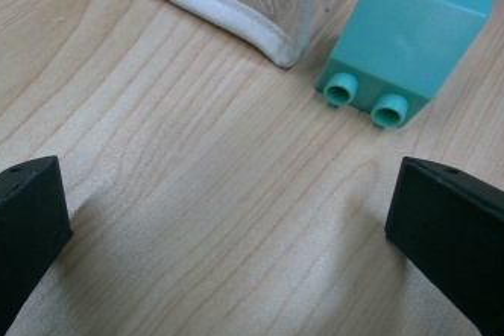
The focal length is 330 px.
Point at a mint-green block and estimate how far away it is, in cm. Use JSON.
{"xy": [400, 58], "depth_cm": 9.3}
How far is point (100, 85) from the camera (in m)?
0.113
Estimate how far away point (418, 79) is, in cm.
9.4
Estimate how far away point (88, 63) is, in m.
0.116
